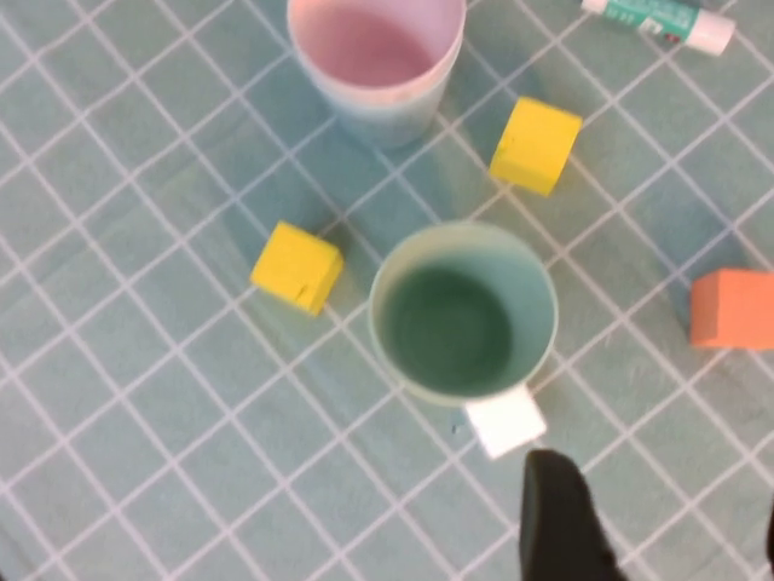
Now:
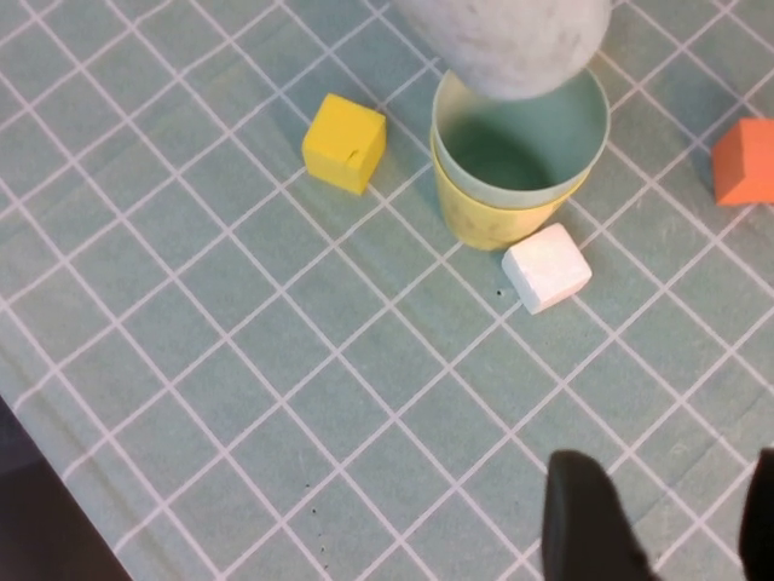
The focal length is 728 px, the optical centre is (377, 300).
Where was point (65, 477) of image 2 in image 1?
out of view
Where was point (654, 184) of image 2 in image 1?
[626, 320]
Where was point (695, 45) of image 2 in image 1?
[687, 160]
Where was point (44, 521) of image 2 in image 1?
out of view
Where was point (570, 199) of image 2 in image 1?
hidden
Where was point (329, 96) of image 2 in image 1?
[280, 224]
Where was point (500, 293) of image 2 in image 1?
[454, 429]
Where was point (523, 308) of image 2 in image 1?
[477, 446]
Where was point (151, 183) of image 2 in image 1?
[101, 293]
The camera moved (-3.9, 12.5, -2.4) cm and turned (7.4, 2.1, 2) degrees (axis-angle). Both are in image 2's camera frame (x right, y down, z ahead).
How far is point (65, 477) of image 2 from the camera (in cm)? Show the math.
Match in image 1: out of view, so can't triangulate
Depth by eye ≈ 39.6 cm
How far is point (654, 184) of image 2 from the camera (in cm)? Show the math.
Match in image 1: (626, 320)
Lens distortion: small
With the camera's turn undone = (626, 320) rotated by (-7.4, -2.1, -2) degrees = (601, 406)
Shift in y = 406 - 184 = 222 px
Pixels from centre = 406 - 300 = 106 px
Depth = (focal length × move down - pixels from centre × move ahead) / shift = (728 × 12.5 - 106 × (-2.4)) / 222 = (9100 - (-254.4)) / 222 = 9354.4 / 222 = 42.1 cm
